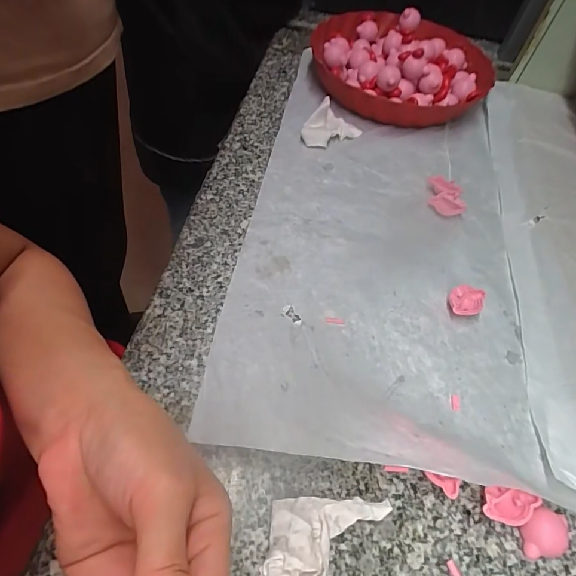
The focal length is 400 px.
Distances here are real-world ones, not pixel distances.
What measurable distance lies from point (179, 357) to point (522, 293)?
1.049 ft

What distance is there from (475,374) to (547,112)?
0.413 metres

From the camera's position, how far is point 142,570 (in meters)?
0.141

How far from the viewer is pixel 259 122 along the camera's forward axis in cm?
51.0

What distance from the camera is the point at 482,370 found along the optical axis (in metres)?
0.339

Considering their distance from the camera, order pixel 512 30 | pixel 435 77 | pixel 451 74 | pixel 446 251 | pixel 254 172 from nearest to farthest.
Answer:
pixel 446 251, pixel 254 172, pixel 435 77, pixel 451 74, pixel 512 30

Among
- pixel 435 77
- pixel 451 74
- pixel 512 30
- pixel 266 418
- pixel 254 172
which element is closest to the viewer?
pixel 266 418

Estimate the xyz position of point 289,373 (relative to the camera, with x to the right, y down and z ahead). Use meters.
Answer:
(0.001, 0.064, 0.298)

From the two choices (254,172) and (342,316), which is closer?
(342,316)

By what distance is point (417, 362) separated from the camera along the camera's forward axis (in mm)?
336

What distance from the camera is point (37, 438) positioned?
182 mm

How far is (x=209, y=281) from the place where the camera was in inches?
14.09

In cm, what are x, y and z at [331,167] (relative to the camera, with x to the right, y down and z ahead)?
(5.0, -14.1, 46.7)

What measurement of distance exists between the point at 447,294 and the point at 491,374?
3.05 inches

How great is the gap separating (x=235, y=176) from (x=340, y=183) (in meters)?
0.118

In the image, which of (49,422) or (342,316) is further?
(342,316)

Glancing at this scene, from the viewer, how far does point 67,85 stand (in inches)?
13.15

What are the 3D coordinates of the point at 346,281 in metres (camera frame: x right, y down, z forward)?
(0.054, -0.006, 0.371)

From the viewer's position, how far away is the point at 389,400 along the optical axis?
30.8 cm

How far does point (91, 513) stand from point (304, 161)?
40.2cm

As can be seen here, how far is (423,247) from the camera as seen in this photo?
0.399m

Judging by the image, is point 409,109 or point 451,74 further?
point 451,74

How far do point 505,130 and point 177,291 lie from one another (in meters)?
0.463
